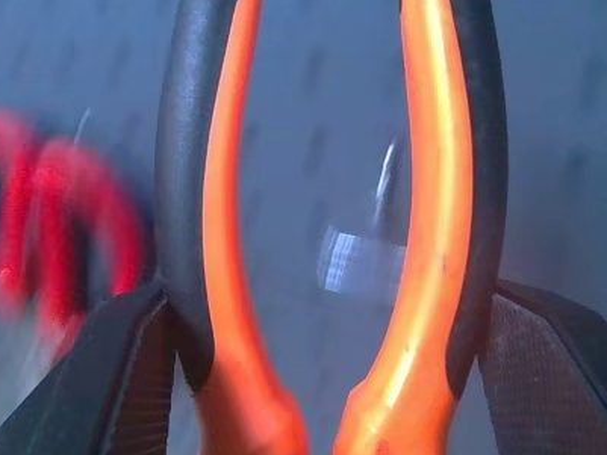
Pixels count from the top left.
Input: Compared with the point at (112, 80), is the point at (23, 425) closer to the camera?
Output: Yes
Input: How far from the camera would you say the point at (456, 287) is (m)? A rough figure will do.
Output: 0.08 m
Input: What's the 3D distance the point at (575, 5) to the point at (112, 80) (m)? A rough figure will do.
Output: 0.14 m
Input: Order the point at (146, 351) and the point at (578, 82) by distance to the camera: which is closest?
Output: The point at (146, 351)
